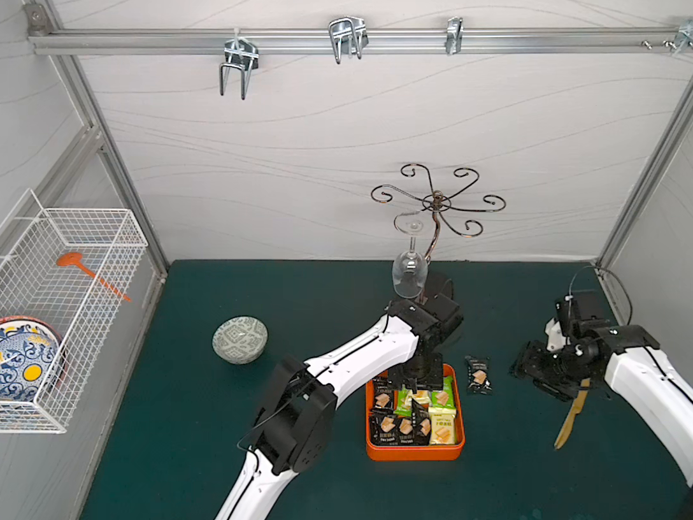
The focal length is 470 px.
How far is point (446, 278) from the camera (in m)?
1.19
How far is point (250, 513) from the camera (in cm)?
61.3
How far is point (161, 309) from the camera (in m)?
1.15
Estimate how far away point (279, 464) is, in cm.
58.4
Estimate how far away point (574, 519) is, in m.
0.83
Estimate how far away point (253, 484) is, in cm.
60.6
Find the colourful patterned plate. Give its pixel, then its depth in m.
(33, 366), 0.637 m
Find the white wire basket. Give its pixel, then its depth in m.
(35, 319), 0.612 m
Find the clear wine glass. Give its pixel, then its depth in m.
(408, 274), 0.914 m
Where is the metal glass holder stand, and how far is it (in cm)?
(429, 310), 78.9 cm
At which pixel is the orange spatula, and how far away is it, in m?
(72, 259), 0.792 m
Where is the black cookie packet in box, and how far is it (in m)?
(384, 426), 0.907 m
